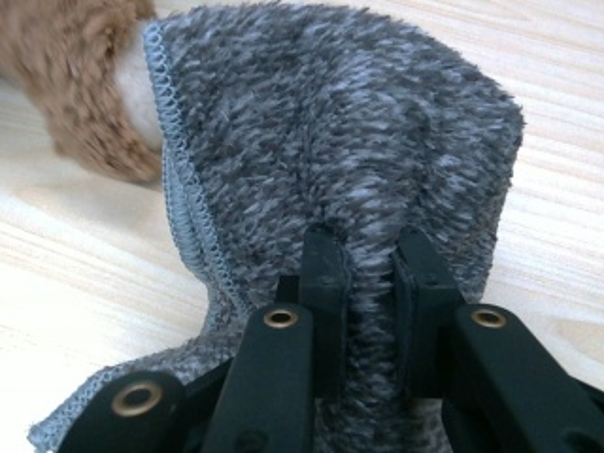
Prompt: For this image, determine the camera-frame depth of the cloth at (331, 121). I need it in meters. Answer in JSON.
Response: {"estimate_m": 0.090}

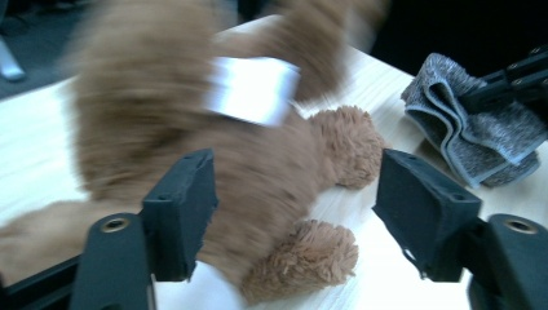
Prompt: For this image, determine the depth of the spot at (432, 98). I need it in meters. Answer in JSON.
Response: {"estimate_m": 0.276}

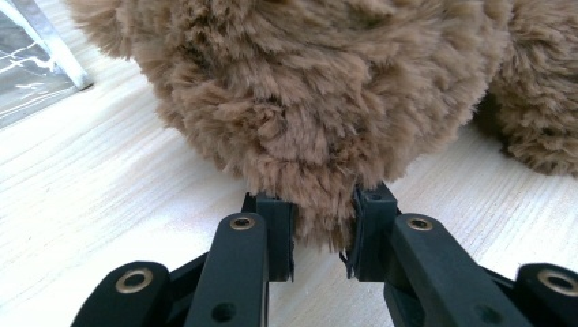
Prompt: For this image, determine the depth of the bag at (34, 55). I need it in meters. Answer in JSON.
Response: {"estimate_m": 0.193}

